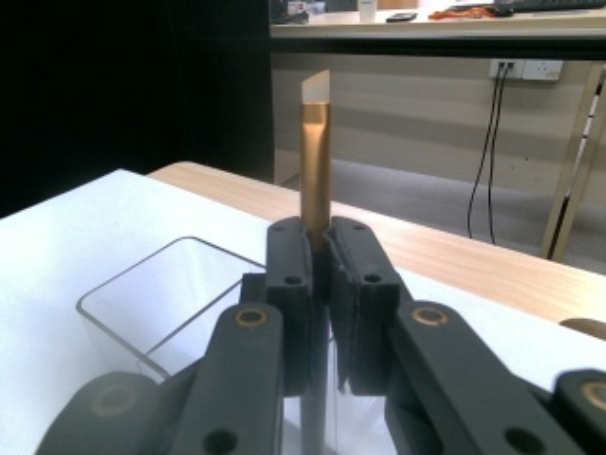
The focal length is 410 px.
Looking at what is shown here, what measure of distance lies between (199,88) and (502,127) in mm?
954

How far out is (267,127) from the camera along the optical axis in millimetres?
1293

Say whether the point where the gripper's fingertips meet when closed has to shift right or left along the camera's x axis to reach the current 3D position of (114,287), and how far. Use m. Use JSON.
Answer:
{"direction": "left", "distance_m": 0.082}

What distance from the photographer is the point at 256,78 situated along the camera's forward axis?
1220 millimetres

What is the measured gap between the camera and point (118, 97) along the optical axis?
125.4 centimetres

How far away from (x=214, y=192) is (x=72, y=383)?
0.307 metres

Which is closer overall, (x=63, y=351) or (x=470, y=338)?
(x=470, y=338)

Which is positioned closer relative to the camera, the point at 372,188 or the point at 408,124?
the point at 408,124

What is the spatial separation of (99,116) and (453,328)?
1356 millimetres

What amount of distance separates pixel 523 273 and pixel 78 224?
0.428 metres

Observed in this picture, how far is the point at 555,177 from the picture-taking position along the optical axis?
4.086 ft

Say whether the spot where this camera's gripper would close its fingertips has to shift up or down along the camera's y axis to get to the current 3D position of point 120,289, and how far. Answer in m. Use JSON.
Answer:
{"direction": "down", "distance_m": 0.020}

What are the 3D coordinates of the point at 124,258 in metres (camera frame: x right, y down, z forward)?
(-0.162, 0.028, 0.362)

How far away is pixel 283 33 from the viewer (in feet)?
4.378

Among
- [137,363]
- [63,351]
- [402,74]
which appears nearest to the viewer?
[137,363]

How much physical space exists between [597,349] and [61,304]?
0.366m

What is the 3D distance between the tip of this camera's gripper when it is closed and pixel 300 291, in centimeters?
3.9

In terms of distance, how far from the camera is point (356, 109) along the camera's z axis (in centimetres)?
149.0

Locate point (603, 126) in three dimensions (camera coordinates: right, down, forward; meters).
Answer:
(0.795, -0.269, 1.131)

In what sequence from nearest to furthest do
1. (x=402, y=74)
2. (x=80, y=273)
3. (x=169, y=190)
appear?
(x=80, y=273)
(x=169, y=190)
(x=402, y=74)

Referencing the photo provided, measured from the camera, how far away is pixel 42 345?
274 mm

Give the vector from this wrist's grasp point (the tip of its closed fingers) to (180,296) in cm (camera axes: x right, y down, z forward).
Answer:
(-6.2, 2.7, 8.4)

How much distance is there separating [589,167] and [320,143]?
53.69 inches

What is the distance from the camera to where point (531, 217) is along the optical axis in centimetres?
150.7

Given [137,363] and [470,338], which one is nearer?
[470,338]

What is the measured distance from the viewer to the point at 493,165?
131.7cm

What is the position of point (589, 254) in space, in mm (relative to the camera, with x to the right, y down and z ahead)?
(936, 90, 1393)
